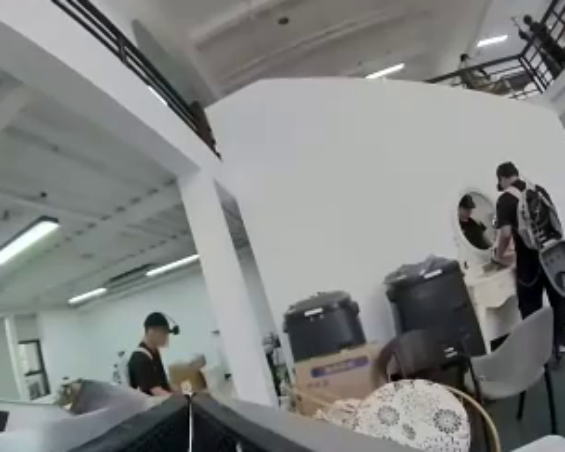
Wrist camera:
how far away is the spot at pixel (177,13) from the spot at pixel (222,170)
Options: 20.6 ft | 36.5 ft | 11.6 ft
Answer: 11.6 ft
Distance of the spot at pixel (26,341) relative to the spot at pixel (393,101)?
Options: 23.6 ft | 11.1 ft | 50.4 ft | 5.2 ft
Answer: 23.6 ft
How far off is the spot at pixel (393,101) from whoever took this picture?
Options: 17.7 ft | 10.1 ft | 5.7 ft | 31.2 ft
Answer: 10.1 ft
Checking: how far is the spot at pixel (26,341) from my camera right now?
Options: 12.2 ft | 5.7 ft | 2.7 ft
Answer: 12.2 ft
Range to the spot at pixel (222,170)?
Options: 23.9 ft | 9.9 ft | 15.4 ft
Answer: 9.9 ft
I want to know how far the spot at pixel (177,13) is from the camera.
Options: 6.5 ft | 13.8 ft
Answer: 13.8 ft
what depth is the spot at pixel (294,345) at
Options: 6.8 ft | 3.3 ft
Answer: 6.8 ft
What depth would a depth sensor at the camera report for the spot at pixel (328,235)?
Options: 15.3 ft | 9.6 ft
Answer: 9.6 ft
